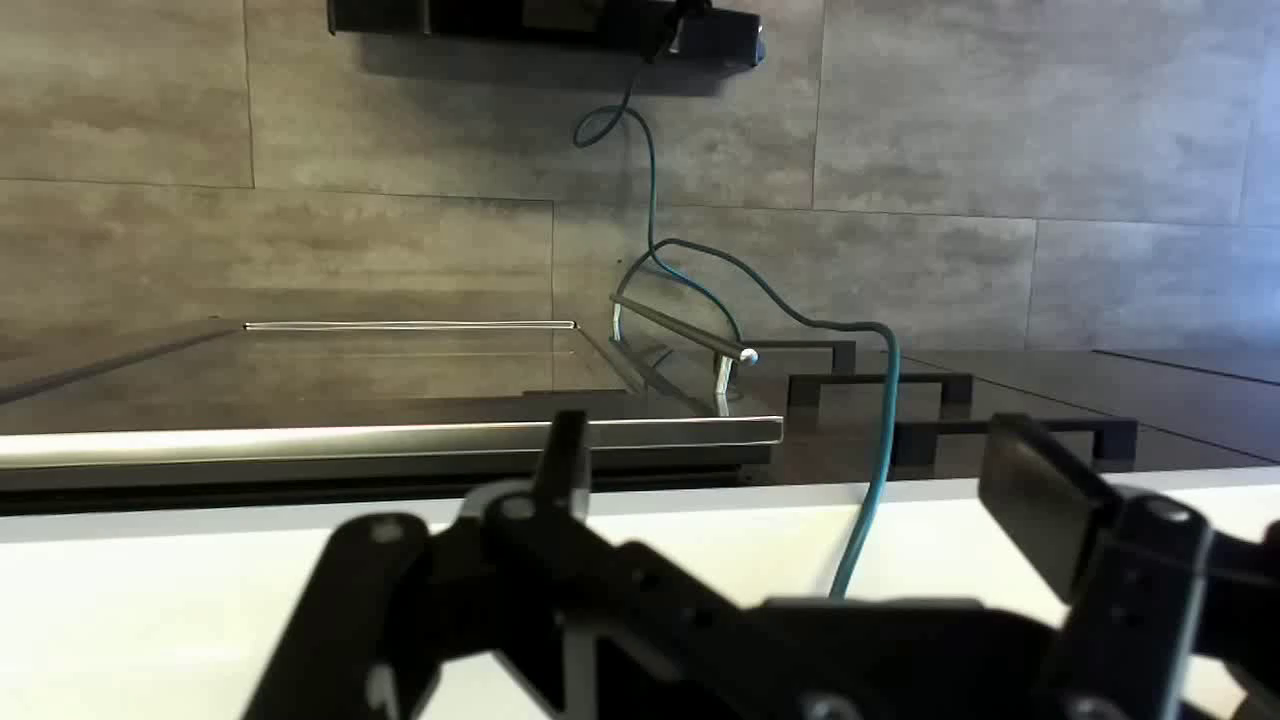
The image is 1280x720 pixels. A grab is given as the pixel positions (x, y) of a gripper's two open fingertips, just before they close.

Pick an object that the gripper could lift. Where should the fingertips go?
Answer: [[833, 523], [871, 548]]

